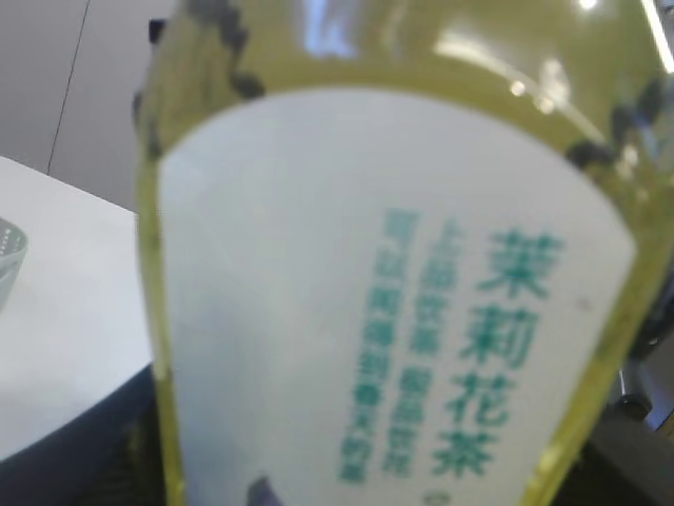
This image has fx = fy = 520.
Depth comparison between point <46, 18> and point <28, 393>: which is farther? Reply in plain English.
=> As for point <46, 18> and point <28, 393>, the farther away is point <46, 18>.
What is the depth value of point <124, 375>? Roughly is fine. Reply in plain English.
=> The camera sees point <124, 375> at a depth of 0.46 meters.
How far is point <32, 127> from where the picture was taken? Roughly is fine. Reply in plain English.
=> The estimated depth of point <32, 127> from the camera is 1.19 meters.
